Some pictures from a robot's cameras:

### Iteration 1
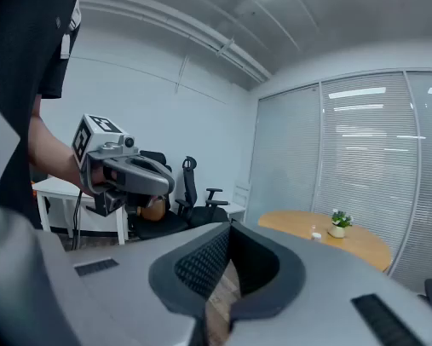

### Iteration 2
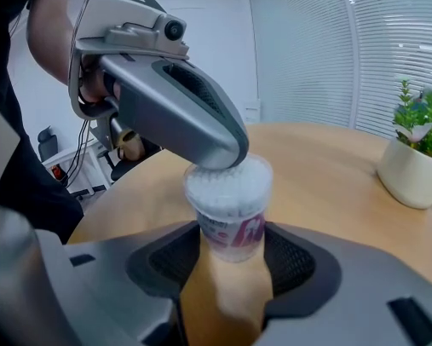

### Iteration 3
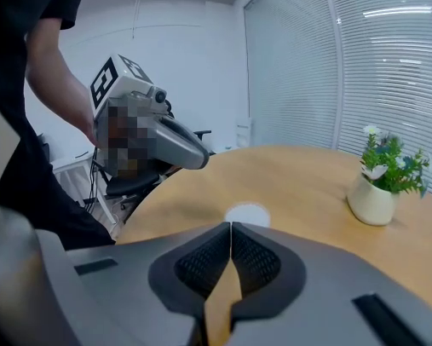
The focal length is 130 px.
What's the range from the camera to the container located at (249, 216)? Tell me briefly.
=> Roughly 0.5 ft.
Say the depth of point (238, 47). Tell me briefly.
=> 4.1 ft from the camera.
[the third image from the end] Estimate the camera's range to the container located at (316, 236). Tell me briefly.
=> The depth is 1.8 ft.
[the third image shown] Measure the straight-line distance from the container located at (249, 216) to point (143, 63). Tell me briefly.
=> About 6.4 ft.
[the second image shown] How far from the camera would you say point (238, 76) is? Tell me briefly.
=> Looks like 4.6 ft.
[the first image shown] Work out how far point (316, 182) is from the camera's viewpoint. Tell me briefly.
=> I'd estimate 4.1 ft.
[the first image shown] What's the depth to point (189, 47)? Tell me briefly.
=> Its depth is about 5.2 ft.
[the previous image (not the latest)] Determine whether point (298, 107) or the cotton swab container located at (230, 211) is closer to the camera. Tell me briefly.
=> The cotton swab container located at (230, 211) is closer to the camera.
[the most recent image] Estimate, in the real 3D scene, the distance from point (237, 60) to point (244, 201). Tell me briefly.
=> They're about 6.4 ft apart.
